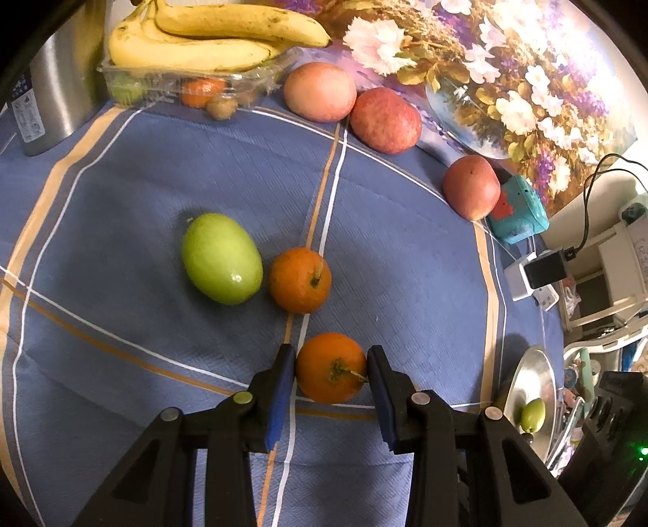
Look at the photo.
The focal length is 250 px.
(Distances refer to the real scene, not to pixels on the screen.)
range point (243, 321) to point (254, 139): 15.0 centimetres
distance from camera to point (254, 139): 17.6 centimetres
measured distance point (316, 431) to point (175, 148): 22.4 centimetres
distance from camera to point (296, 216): 17.0 centimetres
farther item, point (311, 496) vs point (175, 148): Point (175, 148)
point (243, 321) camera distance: 13.4 centimetres
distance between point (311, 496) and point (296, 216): 19.1 centimetres
